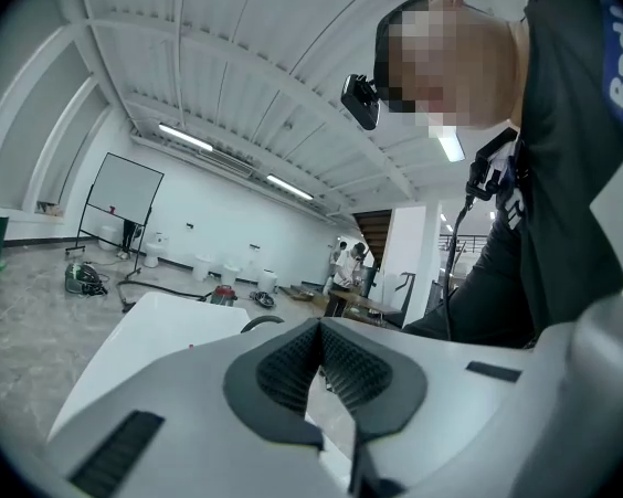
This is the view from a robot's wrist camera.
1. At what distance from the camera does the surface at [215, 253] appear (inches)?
about 163.9in
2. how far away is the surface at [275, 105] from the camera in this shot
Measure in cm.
about 182.6cm
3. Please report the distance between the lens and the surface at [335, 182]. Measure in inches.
about 144.4in
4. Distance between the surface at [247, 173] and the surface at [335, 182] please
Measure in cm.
about 213.8cm
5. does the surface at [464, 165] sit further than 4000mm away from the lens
no
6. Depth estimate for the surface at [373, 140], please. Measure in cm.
about 203.9cm
